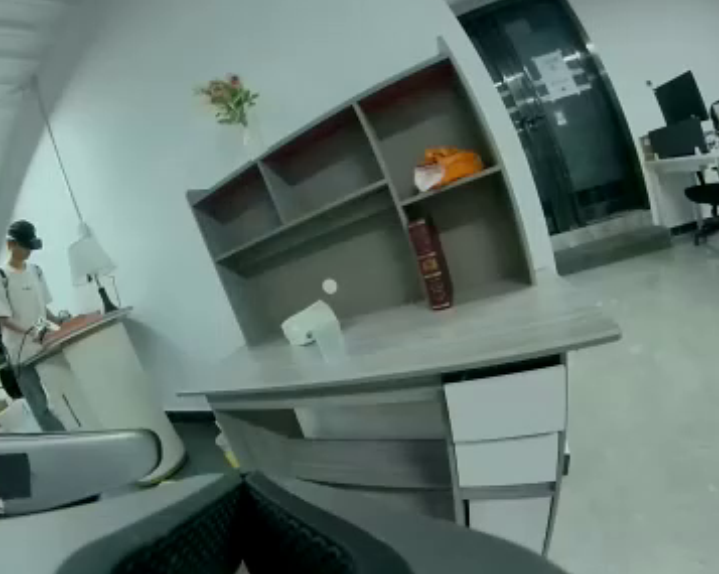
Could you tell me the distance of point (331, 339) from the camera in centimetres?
67.6

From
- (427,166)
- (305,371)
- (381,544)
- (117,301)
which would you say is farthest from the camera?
(117,301)

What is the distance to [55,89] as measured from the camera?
1117 mm

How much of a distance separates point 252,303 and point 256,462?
58.4 cm

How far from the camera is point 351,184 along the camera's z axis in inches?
36.66

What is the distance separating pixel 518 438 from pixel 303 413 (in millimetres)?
837

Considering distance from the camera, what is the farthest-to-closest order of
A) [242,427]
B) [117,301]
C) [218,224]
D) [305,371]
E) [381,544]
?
[117,301] → [218,224] → [242,427] → [305,371] → [381,544]

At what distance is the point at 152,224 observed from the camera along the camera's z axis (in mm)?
1185

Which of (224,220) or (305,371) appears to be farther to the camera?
(224,220)

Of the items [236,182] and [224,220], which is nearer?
[236,182]

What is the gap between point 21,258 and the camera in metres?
1.006

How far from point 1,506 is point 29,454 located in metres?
0.024

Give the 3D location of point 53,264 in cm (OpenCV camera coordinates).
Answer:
(-218.7, -25.5, 150.4)

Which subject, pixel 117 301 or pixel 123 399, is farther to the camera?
pixel 117 301

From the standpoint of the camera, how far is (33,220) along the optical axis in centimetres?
146.3

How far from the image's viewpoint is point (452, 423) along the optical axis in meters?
0.553

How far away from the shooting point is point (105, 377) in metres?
0.908

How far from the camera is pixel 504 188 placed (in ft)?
2.471

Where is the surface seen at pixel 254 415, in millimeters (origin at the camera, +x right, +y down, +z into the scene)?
(-334, 437, 925)

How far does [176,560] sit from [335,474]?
103.0cm

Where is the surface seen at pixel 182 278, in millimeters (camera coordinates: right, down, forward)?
(-783, -55, 1214)

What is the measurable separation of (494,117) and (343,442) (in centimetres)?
109.2

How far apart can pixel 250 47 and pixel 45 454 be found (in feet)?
4.001
